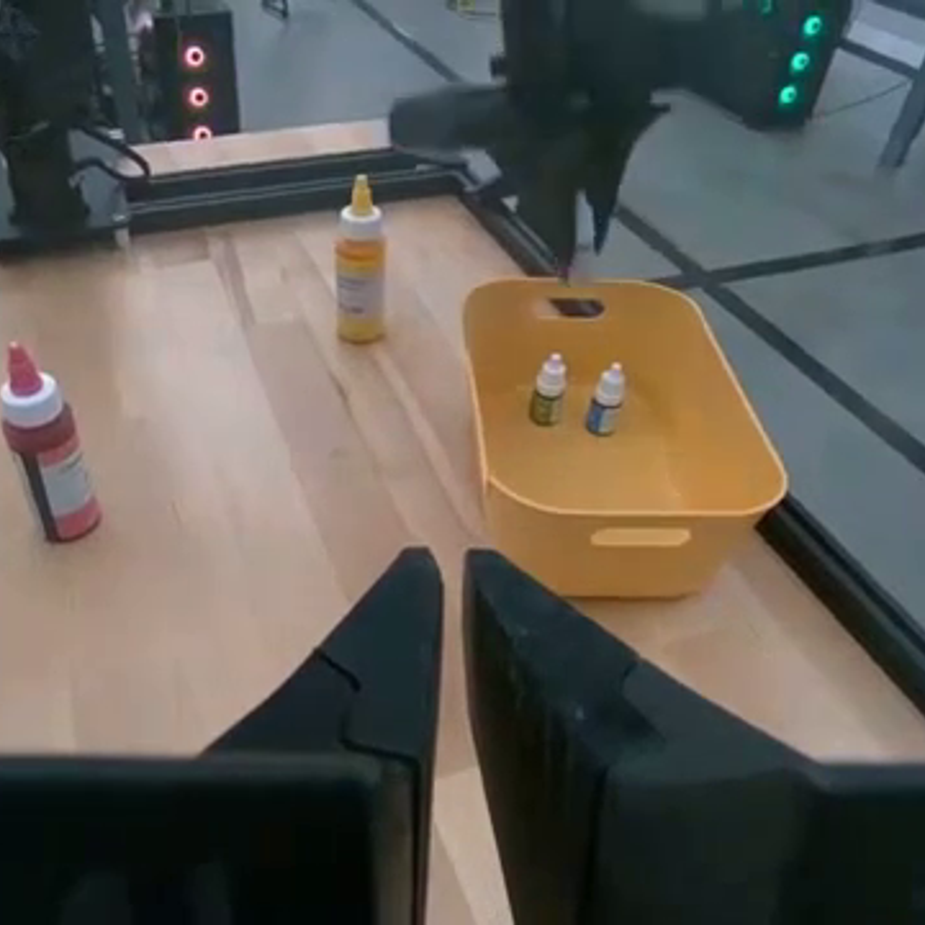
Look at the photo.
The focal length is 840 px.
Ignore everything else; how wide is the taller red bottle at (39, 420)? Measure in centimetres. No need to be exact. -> 3
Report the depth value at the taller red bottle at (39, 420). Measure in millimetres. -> 410
